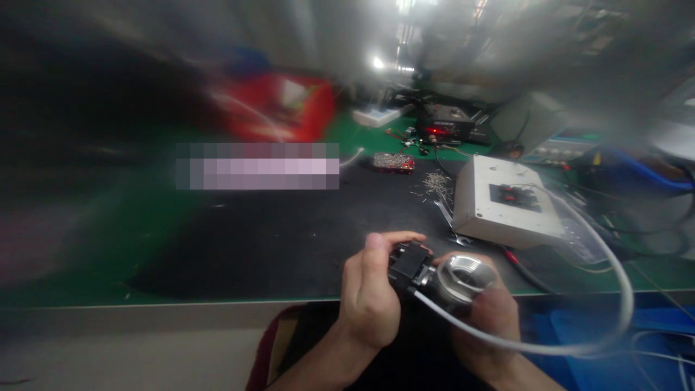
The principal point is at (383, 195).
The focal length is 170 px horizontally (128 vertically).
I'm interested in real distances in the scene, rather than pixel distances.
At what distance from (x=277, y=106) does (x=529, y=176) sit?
1.899 ft

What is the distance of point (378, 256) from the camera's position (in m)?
0.139

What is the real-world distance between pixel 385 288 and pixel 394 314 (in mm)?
29

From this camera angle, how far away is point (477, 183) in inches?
10.92

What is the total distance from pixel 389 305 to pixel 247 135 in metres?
0.476

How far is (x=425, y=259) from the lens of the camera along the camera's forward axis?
167 millimetres

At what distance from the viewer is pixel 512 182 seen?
0.290 m

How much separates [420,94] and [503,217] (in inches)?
30.37

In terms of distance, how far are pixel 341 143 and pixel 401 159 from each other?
16.8 centimetres

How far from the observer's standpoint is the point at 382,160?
37.9 centimetres

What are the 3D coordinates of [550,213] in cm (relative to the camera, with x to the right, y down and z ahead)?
(23.9, 3.4, 24.4)

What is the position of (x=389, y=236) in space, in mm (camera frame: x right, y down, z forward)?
(6, 58, 183)

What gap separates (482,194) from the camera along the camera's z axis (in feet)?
0.854

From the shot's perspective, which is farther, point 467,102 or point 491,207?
point 467,102

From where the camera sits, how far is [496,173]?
0.302 metres

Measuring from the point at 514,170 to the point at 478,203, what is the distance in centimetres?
15.0

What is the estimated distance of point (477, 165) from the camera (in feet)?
1.033

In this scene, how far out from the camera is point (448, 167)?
1.375 feet

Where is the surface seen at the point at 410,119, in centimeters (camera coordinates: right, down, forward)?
(8.6, -32.2, 54.5)
